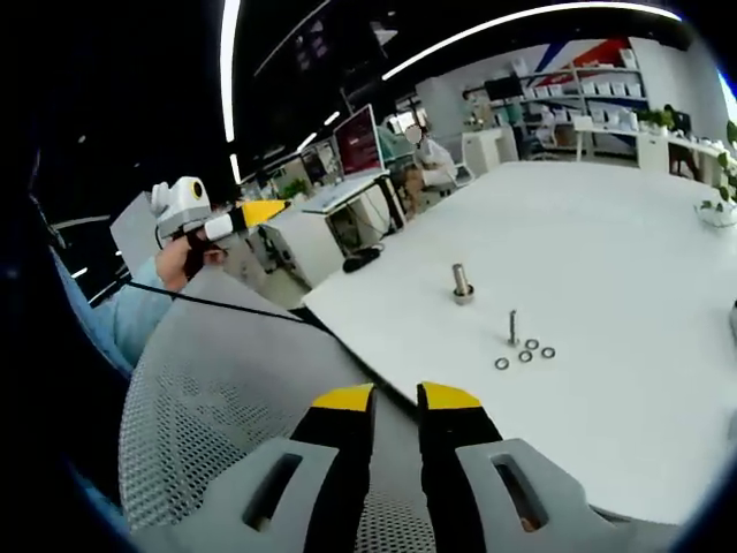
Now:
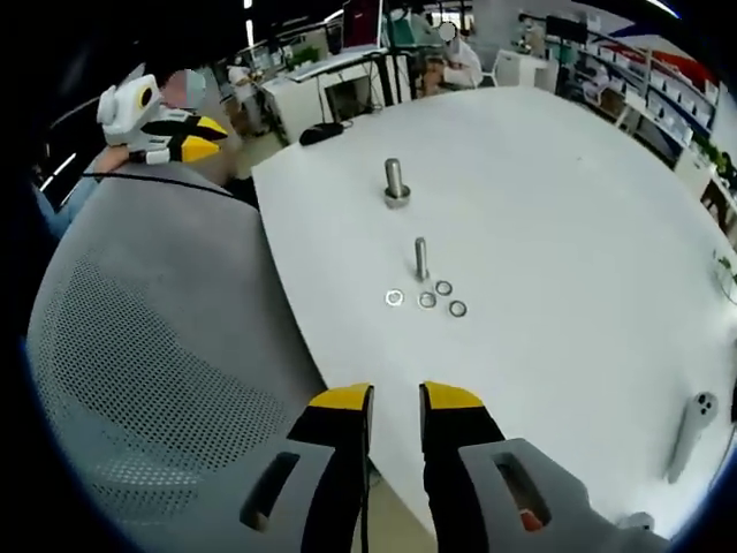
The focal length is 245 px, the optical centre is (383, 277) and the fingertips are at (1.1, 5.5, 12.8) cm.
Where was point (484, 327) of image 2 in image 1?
[573, 362]
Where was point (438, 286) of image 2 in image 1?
[527, 344]
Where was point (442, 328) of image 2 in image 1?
[541, 374]
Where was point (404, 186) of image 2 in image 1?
[468, 284]
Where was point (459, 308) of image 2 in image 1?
[549, 352]
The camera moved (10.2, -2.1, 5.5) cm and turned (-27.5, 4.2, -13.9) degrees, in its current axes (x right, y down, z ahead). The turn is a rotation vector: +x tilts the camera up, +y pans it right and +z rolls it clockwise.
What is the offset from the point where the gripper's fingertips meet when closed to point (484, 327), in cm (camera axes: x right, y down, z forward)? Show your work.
Same point in image 1: (573, 362)
Lens distortion: too large to triangulate
Depth by eye ≈ 22.0 cm
Right of the camera ≈ 9.7 cm
Down from the camera ≈ 4.8 cm
Offset = (right, down, depth) − fingertips = (9.7, 4.8, 22.0) − (1.1, 5.5, 12.8) = (8.6, -0.7, 9.2) cm
Is that point where the fingertips would close? no
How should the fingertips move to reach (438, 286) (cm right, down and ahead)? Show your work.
Same point in image 1: (527, 344)
Lens distortion: too large to triangulate
Depth by eye ≈ 25.3 cm
Right of the camera = (x − centre x) × depth ÷ focal length = (438 − 383) × 25.3 ÷ 245 = 5.7 cm
Down from the camera = (y − centre y) × depth ÷ focal length = (286 − 277) × 25.3 ÷ 245 = 0.9 cm
Offset = (right, down, depth) − fingertips = (5.7, 0.9, 25.3) − (1.1, 5.5, 12.8) = (4.6, -4.6, 12.5) cm
Is that point where the fingertips would close? no
